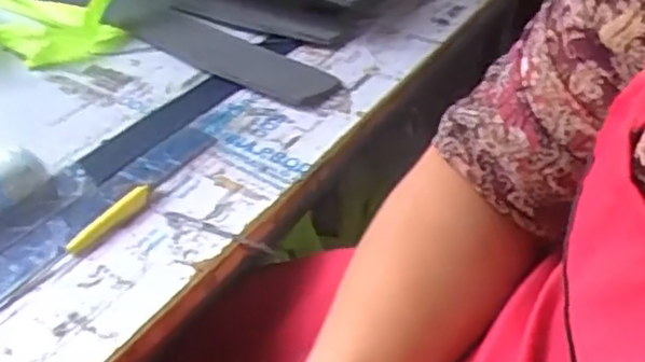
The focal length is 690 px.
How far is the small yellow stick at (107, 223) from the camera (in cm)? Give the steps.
Edges: (68, 252), (150, 188)
True span ≈ 7.5 cm
Span in the image = sqrt((150 - 68)^2 + (252 - 188)^2) = 104 px
Distance = focal length * true span / span in the image = 690 * 7.5 / 104 = 49.8 cm
